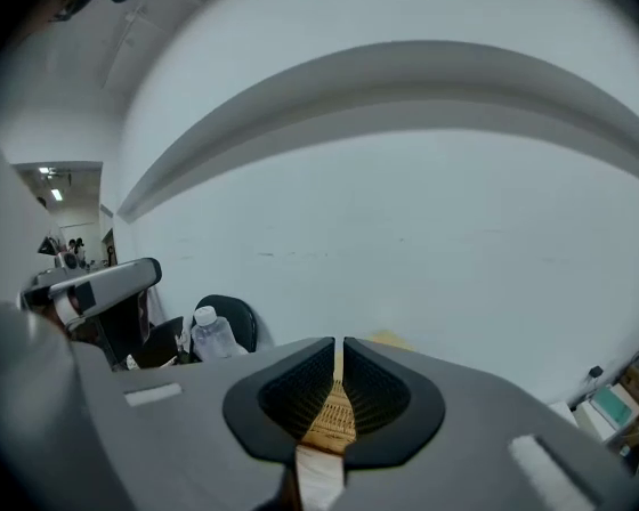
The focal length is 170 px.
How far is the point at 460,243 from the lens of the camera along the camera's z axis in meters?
0.353

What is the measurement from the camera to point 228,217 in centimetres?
65.8

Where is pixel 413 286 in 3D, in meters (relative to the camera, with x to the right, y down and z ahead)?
(0.254, 0.086, 0.421)

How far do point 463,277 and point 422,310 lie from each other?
145mm

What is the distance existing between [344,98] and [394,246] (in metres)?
0.465

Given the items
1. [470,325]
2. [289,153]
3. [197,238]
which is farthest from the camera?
[197,238]

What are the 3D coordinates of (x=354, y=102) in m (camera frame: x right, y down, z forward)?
(0.090, -0.447, 0.396)

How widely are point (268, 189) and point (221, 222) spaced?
0.924 feet

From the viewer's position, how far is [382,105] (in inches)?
14.51

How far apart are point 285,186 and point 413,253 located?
0.432 m

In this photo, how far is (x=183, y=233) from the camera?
0.838 m

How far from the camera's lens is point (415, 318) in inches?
16.94

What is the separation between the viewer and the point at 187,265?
866 mm

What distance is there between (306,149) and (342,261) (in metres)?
0.359

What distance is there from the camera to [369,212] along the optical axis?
0.440 m

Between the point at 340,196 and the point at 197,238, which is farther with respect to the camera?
the point at 197,238

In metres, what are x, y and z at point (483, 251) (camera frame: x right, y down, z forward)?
(0.416, -0.011, 0.329)

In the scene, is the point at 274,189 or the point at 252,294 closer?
the point at 274,189

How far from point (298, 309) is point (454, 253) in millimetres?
516

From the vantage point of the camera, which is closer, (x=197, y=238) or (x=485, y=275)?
(x=485, y=275)

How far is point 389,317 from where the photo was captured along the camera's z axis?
0.463 metres

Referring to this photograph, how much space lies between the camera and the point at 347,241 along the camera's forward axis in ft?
1.570

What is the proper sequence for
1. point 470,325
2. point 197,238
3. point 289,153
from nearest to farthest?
point 470,325
point 289,153
point 197,238
